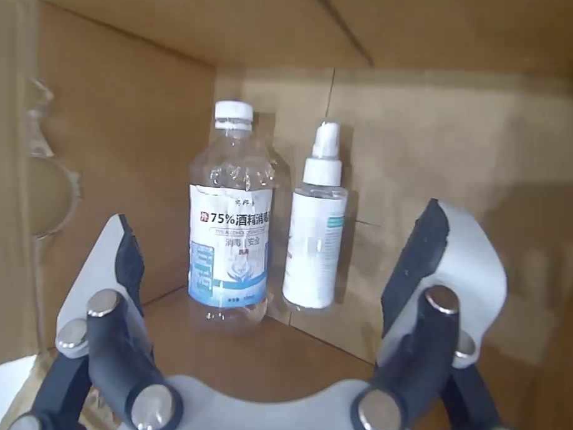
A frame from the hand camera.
The range from the camera to the box at (491, 46) is 13.3cm.
Tip to tip, the white spray bottle at (319, 200) measures about 13.5cm.
The white spray bottle at (319, 200) is approximately 3.7cm in width.
The estimated depth of the white spray bottle at (319, 200) from the camera is 20.7cm.
